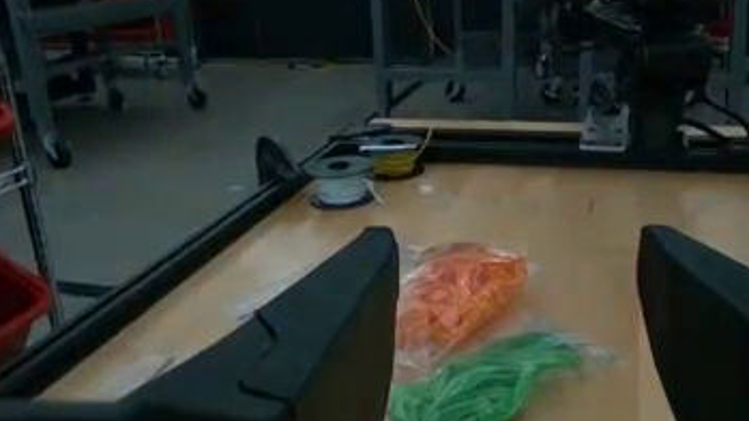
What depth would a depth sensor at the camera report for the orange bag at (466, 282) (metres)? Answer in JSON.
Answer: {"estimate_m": 0.468}
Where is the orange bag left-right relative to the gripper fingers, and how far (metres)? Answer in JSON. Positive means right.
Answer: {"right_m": -0.010}
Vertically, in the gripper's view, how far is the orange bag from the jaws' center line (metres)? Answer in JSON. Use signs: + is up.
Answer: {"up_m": -0.196}
